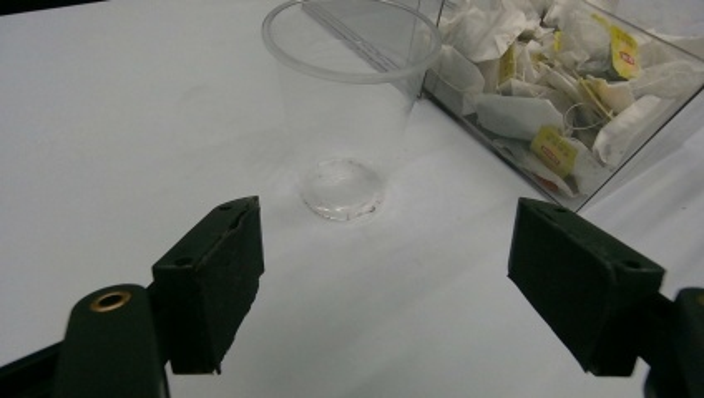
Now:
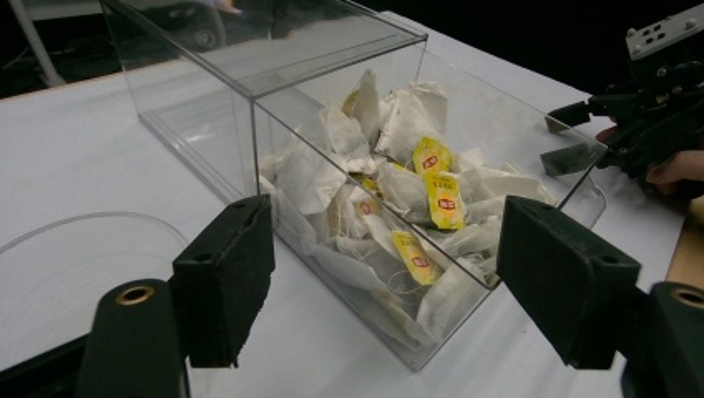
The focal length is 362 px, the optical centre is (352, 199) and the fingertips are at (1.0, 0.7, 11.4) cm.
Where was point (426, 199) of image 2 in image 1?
[608, 48]
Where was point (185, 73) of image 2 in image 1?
out of view
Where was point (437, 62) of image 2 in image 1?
out of view
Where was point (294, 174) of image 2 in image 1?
[467, 31]
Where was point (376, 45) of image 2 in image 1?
out of view
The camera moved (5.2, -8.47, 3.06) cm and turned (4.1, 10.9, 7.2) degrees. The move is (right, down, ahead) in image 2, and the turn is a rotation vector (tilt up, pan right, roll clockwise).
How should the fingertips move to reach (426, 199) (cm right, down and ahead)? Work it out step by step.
In image 1: (608, 48)
Lens distortion: small
With the camera's turn undone = (608, 48) rotated by (-4.1, -10.9, -7.2) degrees = (495, 68)
Disparity in y = 68 - 199 = -131 px
Pixels from centre = 68 - 199 = -131 px
Depth = (focal length × move down - pixels from centre × move ahead) / disparity = (362 × (-8.47) - (-131) × 3.06) / (-131) = (-3066.14 - (-400.86)) / (-131) = -2665.28 / (-131) = 20.3 cm
Right of the camera = (x - centre x) × depth / focal length = (426 - 352) × 20.3 / 362 = 4.1 cm
Down from the camera = (y - centre y) × depth / focal length = (199 - 199) × 20.3 / 362 = 0.0 cm
From the fingertips = (right, down, depth) - fingertips = (4.1, 0.0, 20.3) - (1.0, 0.7, 11.4) = (3.1, -0.7, 8.9) cm
If I closed now, would that point be between the fingertips? no
